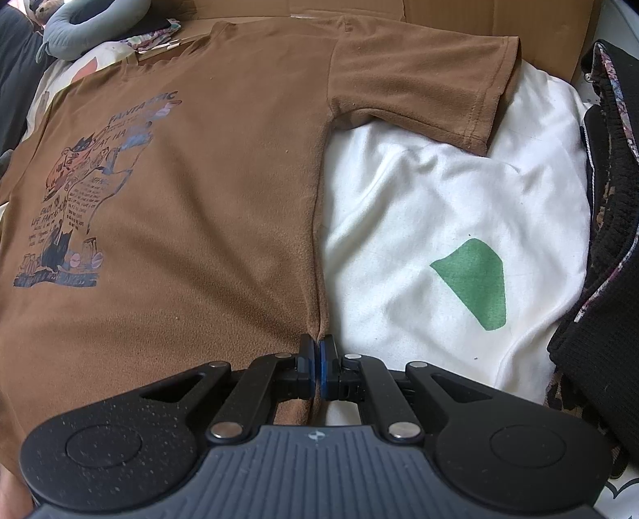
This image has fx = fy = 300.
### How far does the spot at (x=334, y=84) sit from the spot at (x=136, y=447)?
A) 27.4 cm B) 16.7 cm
A

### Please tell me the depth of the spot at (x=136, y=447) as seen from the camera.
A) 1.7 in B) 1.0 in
A

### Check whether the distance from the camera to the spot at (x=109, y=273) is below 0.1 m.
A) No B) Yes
A

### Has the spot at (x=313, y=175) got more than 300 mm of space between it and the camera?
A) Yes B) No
B

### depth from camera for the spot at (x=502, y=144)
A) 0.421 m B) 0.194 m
B

